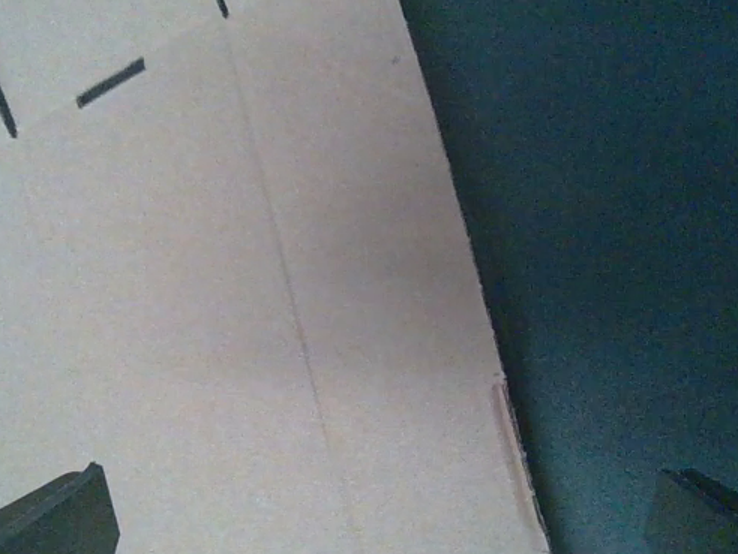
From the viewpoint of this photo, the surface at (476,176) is 13.9 cm away.
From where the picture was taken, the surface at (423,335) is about 14.3 cm away.
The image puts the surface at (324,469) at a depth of 15.3 cm.
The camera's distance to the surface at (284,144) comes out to 15.8 cm.
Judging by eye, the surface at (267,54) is 16.0 cm from the camera.
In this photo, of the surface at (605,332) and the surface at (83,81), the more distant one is the surface at (83,81).
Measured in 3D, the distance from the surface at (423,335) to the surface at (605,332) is 4.1 cm.
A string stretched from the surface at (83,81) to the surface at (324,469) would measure 14.1 cm.
